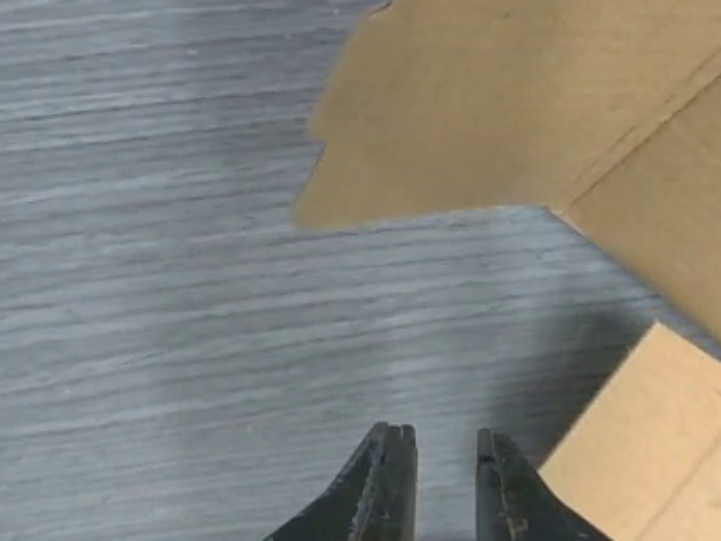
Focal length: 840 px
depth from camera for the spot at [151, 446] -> The spot at [151, 446] sits about 7.6 in away.
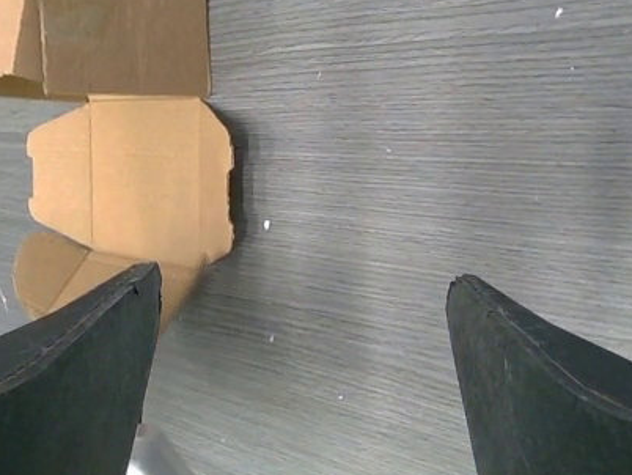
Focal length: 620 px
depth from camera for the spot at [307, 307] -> The spot at [307, 307] sits about 12.6 in away.
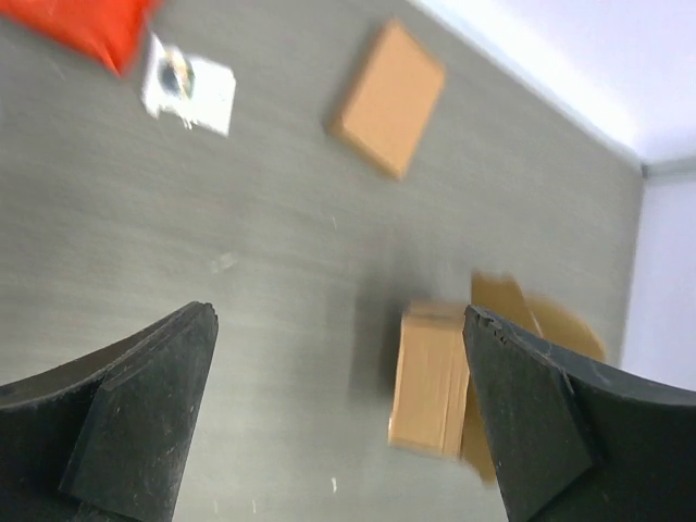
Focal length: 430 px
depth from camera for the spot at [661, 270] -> The spot at [661, 270] sits about 28.3 in away.
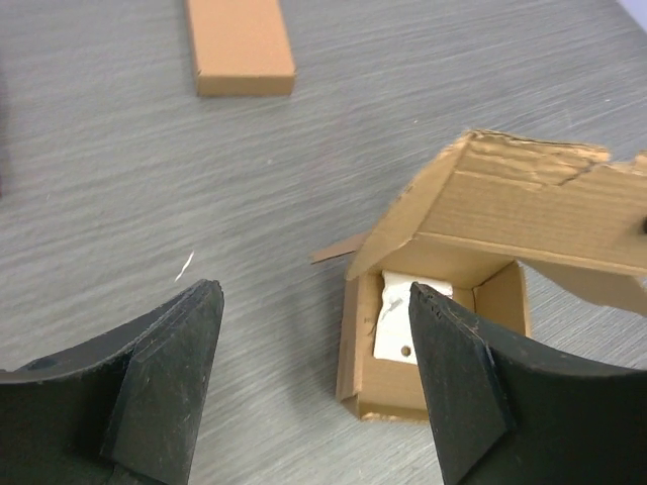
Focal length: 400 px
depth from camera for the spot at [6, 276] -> The spot at [6, 276] sits about 10.2 in away.
